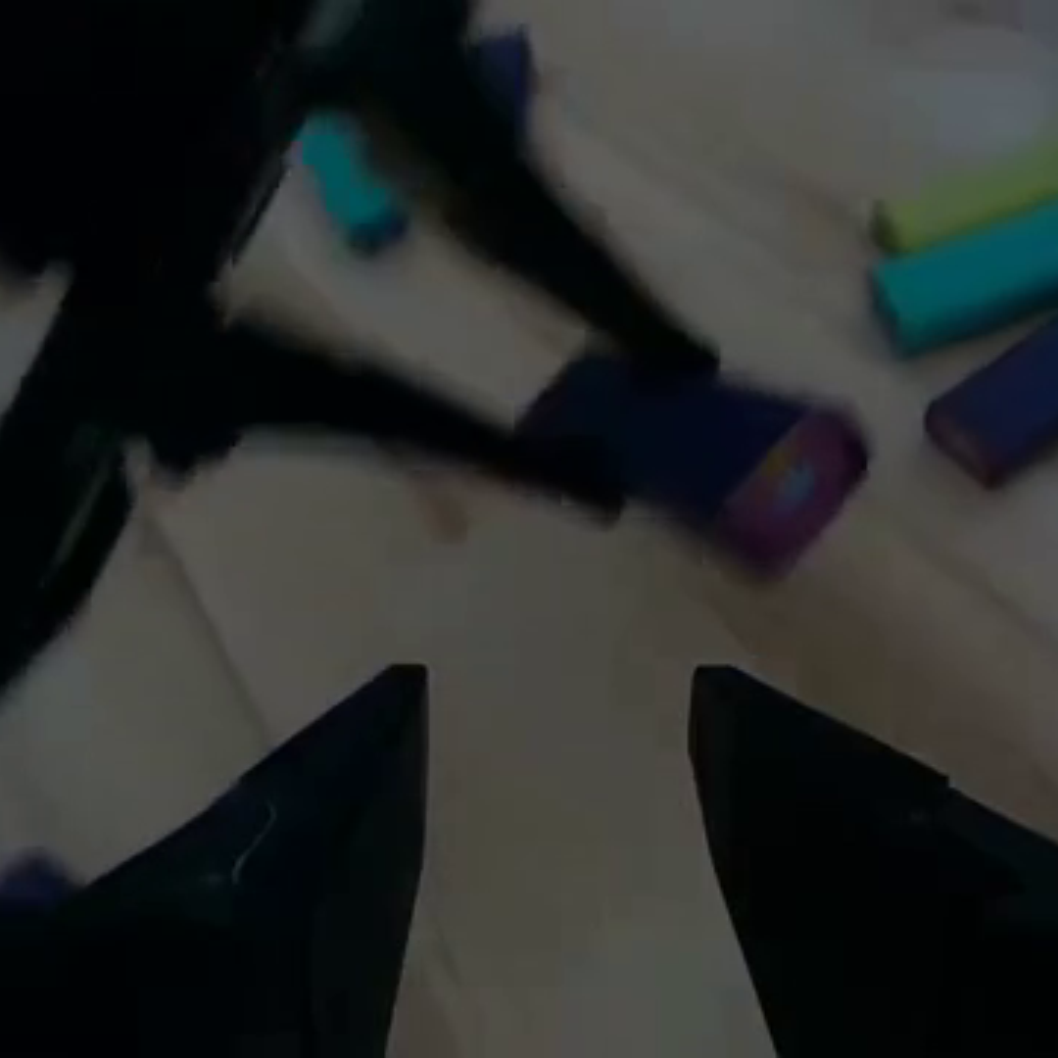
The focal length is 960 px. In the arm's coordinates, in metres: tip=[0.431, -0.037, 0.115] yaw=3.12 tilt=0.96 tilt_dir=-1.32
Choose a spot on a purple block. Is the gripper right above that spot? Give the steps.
Purple block: at (700, 442)
Spot straight below the gripper: (722, 899)
Gap right in the picture ≈ 0.018 m (measured in the arm's xy plane; from this camera angle, the point appears left of the landing spot)
Gap up in the picture ≈ 0.043 m
Picture right, in the arm's axes = (cos(yaw), sin(yaw)) = (cos(3.12), sin(3.12)) = (-1.000, 0.022)
Picture up, in the arm's axes = (-sin(yaw), cos(yaw)) = (-0.022, -1.000)
Move = gap right × picture right + gap up × picture up = 0.018 × (-1.000, 0.022) + 0.043 × (-0.022, -1.000) = (-0.019, -0.043) m
Goal = tip + move = (0.431, -0.037) + (-0.019, -0.043) = (0.412, -0.080) m
Distance to move = √((-0.019)² + (-0.043)²) = 0.047 m
Lined up (within 0.02 m)? 0.047 ≥ 0.02, so no
